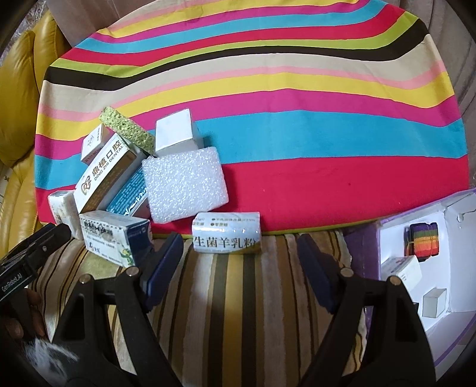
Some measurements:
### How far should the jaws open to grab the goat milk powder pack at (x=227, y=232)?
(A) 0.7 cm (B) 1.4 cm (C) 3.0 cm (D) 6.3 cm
C

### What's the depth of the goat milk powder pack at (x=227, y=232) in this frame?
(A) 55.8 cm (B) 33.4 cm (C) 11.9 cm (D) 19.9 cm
C

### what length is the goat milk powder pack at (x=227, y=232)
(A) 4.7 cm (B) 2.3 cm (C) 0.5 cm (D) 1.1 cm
A

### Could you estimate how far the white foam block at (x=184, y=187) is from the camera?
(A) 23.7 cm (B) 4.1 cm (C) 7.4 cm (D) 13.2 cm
D

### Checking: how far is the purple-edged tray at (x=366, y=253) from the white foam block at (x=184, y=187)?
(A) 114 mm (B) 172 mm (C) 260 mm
B

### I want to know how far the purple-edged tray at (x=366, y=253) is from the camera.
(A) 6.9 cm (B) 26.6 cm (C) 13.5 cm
C

